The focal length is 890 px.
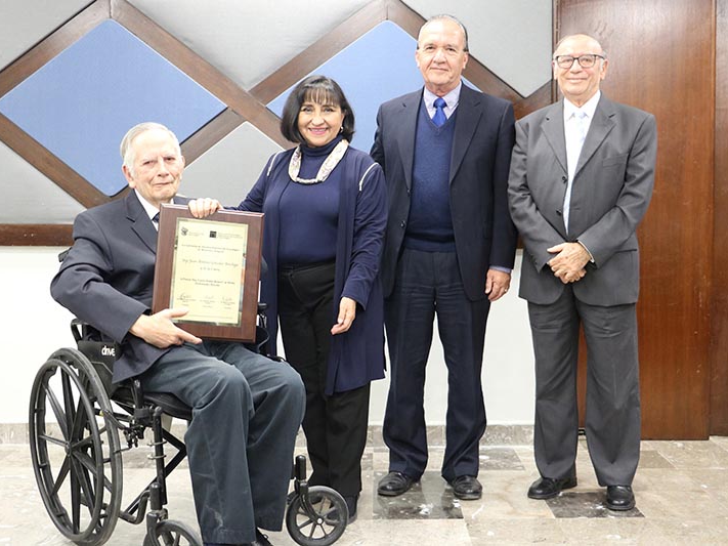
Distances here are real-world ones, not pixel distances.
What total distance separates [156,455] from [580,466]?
69.8 inches

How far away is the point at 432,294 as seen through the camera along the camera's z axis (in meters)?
3.07

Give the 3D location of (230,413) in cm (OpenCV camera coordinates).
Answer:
(-34, 36, 227)

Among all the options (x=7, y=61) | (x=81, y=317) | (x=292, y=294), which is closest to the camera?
(x=81, y=317)

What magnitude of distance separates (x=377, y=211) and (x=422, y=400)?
747 mm

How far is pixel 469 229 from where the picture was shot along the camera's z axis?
299 centimetres

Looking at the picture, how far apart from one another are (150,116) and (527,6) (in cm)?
159

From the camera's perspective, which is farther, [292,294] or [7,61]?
[7,61]

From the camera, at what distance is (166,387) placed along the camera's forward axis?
2334 mm

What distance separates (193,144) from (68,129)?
0.51 meters

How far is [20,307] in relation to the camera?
3712 mm

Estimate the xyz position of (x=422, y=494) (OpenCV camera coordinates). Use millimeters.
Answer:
(203, 771, 3101)

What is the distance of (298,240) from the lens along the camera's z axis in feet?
9.07

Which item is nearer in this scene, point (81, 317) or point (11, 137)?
point (81, 317)

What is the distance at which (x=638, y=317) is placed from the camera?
369 centimetres

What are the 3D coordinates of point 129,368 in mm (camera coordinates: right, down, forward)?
(-620, 252, 2347)

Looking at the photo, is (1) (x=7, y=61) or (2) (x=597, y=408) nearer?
(2) (x=597, y=408)

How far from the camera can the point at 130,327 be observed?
235cm

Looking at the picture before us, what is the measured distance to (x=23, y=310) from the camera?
146 inches

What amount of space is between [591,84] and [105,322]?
172 cm

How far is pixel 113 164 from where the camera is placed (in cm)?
363

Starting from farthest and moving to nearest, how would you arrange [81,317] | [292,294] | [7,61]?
[7,61]
[292,294]
[81,317]

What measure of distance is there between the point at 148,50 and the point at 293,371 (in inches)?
68.8
